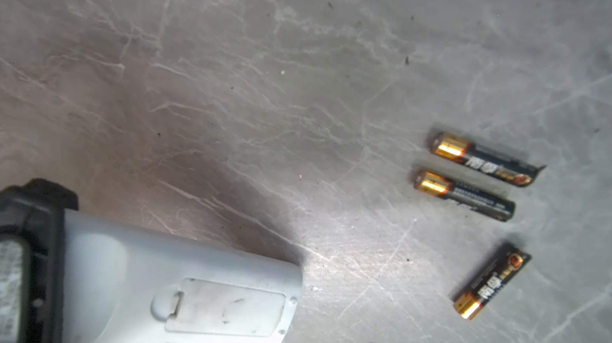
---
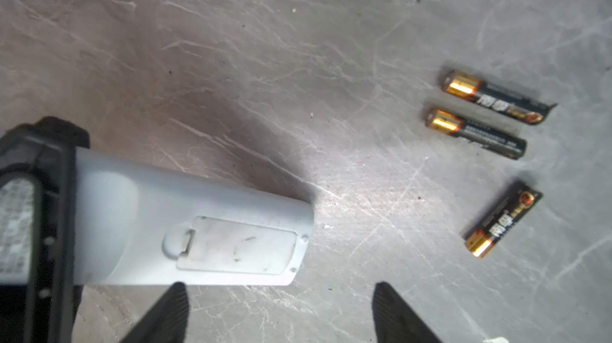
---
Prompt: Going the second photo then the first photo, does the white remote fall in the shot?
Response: yes

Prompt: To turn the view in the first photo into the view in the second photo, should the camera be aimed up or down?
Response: down

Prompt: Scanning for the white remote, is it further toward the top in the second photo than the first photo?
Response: yes

